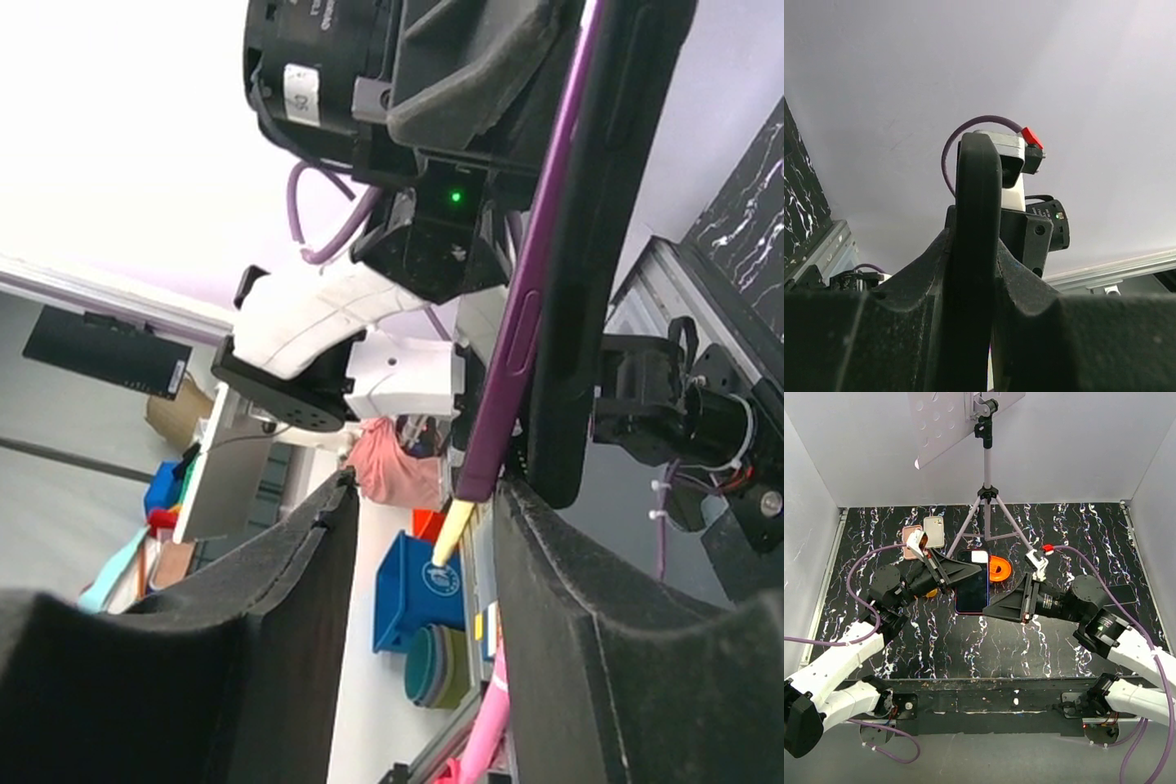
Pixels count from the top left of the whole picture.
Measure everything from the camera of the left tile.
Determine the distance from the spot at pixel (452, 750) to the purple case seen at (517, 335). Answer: about 34.9 inches
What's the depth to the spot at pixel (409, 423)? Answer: about 57.1 inches
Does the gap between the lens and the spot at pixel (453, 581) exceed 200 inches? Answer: no
